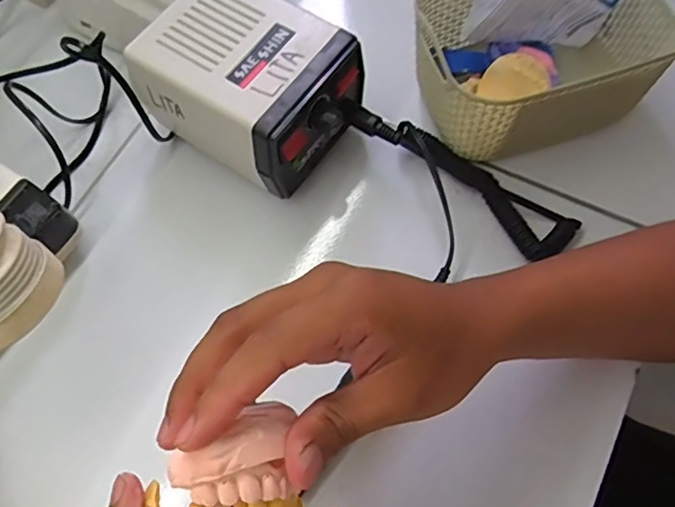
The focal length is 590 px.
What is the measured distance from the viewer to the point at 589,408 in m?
0.379

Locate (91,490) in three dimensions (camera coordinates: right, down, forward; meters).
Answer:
(-0.158, 0.152, 0.370)

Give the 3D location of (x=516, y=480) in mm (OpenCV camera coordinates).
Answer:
(116, 147, 375)

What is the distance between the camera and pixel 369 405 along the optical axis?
9.08 inches

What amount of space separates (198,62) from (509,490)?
1.112 feet

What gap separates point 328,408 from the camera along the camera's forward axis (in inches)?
8.95

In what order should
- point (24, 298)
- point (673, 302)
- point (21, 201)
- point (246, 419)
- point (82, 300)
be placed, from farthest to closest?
point (82, 300) → point (21, 201) → point (673, 302) → point (24, 298) → point (246, 419)

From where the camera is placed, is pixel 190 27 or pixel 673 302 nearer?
pixel 673 302

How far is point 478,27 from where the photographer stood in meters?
0.426

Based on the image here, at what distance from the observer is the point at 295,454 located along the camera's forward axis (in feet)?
0.693

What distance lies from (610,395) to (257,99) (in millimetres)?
292

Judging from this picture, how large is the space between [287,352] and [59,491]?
0.813 feet

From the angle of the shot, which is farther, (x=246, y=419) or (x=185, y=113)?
(x=185, y=113)

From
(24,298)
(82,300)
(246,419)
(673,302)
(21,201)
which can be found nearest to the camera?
(246,419)

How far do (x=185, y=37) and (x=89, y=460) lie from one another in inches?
11.16

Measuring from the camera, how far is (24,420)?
37.9 cm

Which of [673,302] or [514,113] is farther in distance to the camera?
[514,113]

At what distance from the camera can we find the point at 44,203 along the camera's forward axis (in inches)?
14.69

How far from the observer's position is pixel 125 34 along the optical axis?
1.513 feet

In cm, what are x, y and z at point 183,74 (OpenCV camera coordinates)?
(-9.7, -11.1, 37.0)

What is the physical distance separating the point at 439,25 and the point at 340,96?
0.108m

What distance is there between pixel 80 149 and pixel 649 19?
42.5 centimetres

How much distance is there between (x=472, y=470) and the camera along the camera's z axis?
37.9cm
